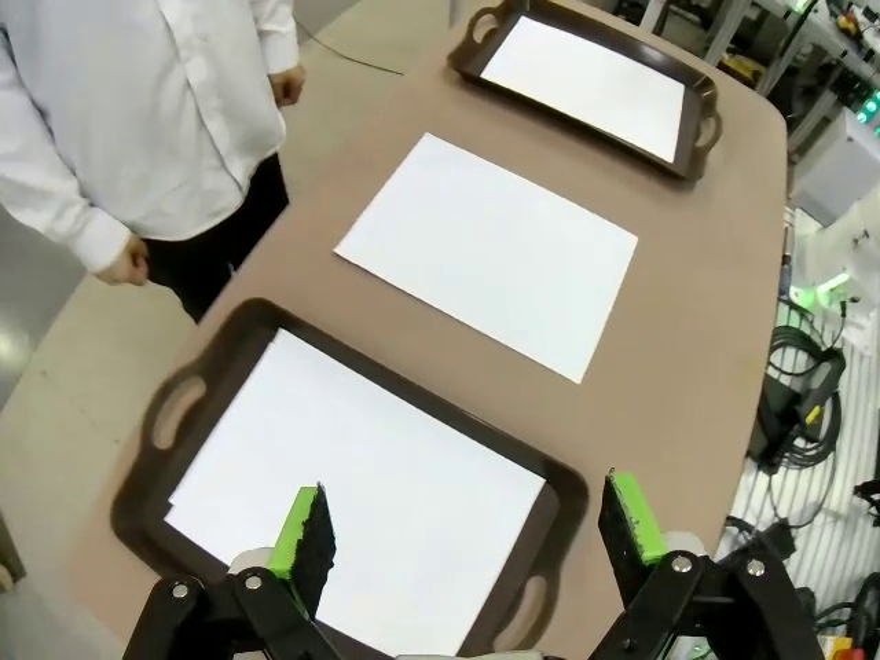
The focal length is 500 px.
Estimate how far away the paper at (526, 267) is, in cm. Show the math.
Physical span ≈ 29.6 cm
Endpoints: (381, 190), (609, 311)
Span in the image = √((609 - 381)² + (311 - 190)²) = 258 px
Distance from the camera = focal length × physical span / span in the image = 500 × 29.6 / 258 = 57.4 cm
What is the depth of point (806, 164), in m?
1.588
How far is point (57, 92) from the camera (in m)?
0.376
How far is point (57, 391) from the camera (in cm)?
126.1
